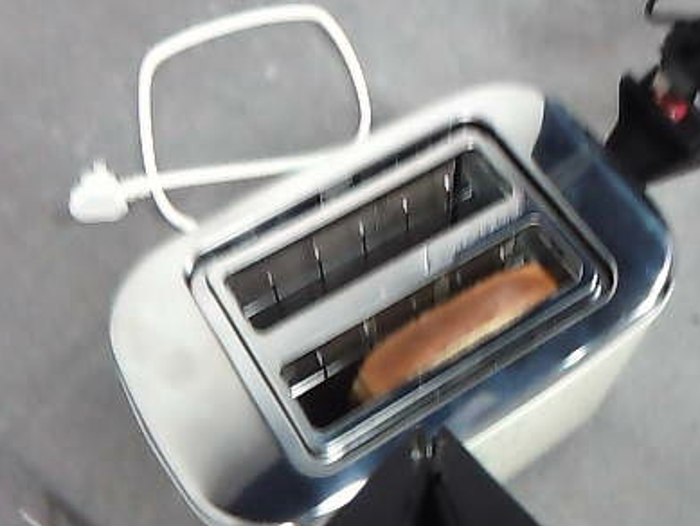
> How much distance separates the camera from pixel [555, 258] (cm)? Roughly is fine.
38
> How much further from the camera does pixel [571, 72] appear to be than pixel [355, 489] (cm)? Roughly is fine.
33
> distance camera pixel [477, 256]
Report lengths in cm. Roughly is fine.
38
